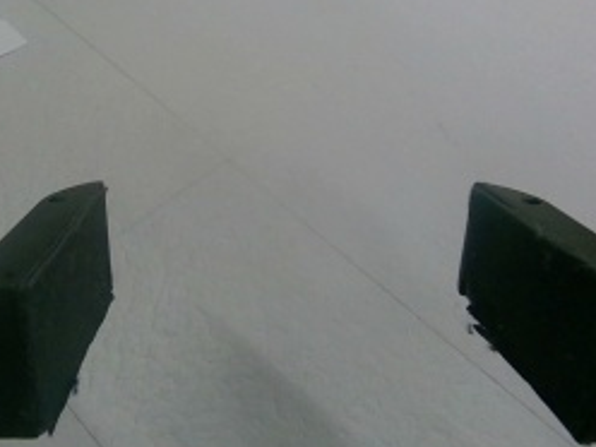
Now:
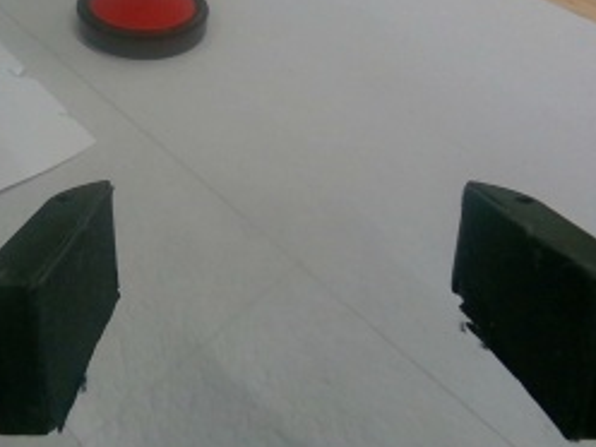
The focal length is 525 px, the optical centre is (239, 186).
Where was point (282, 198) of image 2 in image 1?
[218, 101]
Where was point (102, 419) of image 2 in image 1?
hidden
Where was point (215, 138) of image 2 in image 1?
[152, 44]
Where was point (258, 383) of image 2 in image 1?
[183, 266]
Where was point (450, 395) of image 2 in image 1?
[371, 279]
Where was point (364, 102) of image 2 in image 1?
[306, 17]
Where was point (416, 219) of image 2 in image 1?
[351, 125]
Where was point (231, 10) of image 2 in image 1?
out of view
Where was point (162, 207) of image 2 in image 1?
[94, 106]
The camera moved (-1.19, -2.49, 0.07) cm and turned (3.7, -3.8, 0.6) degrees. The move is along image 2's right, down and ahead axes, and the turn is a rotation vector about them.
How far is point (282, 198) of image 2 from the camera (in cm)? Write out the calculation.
In image 1: (218, 101)
Lens distortion: small
Without the rotation = (218, 101) rotated by (-3.7, 3.8, -0.6) degrees = (252, 136)
Shift in y = 136 - 198 = -62 px
Pixels from centre = 136 - 186 = -50 px
Depth = (focal length * move down - pixels from centre * move ahead) / shift = (525 * (-2.49) - (-50) * 0.07) / (-62) = (-1307.25 - (-3.5)) / (-62) = -1303.75 / (-62) = 21.0 cm
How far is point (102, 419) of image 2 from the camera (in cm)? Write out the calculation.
In image 1: hidden, so can't triangulate
Estimated depth ~ 14.8 cm
